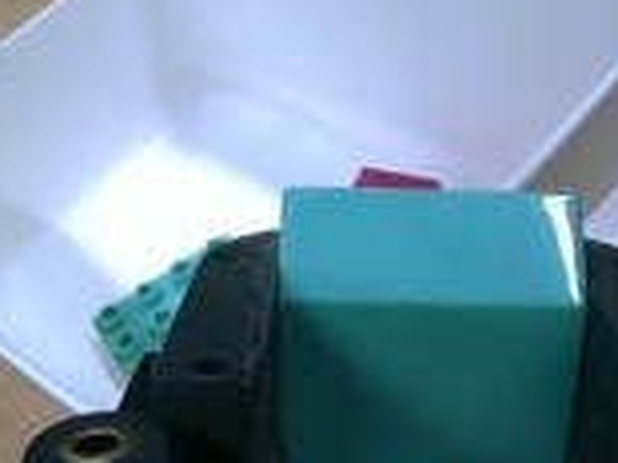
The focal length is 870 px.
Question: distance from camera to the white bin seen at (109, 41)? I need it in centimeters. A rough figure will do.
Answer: Depth: 38 cm.

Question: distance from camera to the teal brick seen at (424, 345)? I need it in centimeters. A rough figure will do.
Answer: Depth: 9 cm.

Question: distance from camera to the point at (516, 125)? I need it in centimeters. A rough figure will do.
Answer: Depth: 30 cm.

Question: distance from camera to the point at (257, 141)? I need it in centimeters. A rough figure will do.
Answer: Depth: 40 cm.

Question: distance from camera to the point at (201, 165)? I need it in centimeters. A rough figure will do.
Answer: Depth: 40 cm.

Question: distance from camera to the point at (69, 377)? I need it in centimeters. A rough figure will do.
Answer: Depth: 34 cm.

